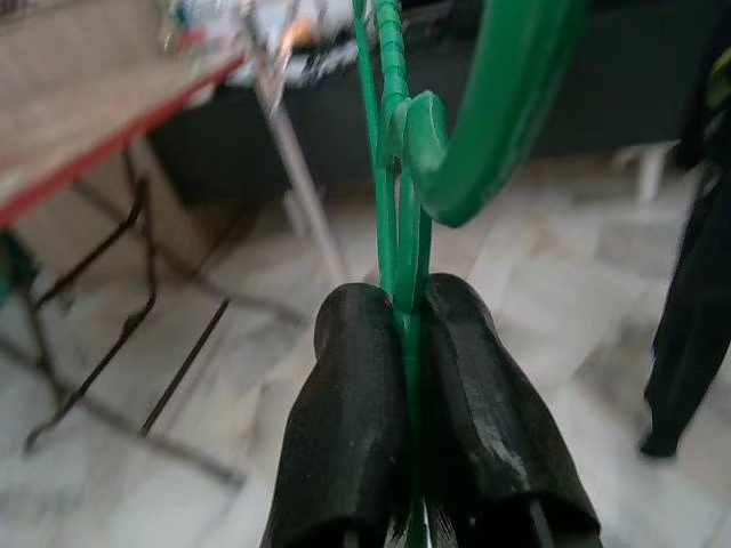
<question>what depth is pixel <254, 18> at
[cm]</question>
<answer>65.2</answer>
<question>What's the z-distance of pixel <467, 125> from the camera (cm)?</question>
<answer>6.8</answer>
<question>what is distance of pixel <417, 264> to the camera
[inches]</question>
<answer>3.3</answer>
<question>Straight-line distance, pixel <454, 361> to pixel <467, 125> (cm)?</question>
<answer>3.5</answer>
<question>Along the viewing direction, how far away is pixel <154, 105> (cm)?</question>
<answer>71.0</answer>
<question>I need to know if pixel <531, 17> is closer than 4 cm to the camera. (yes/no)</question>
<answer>no</answer>
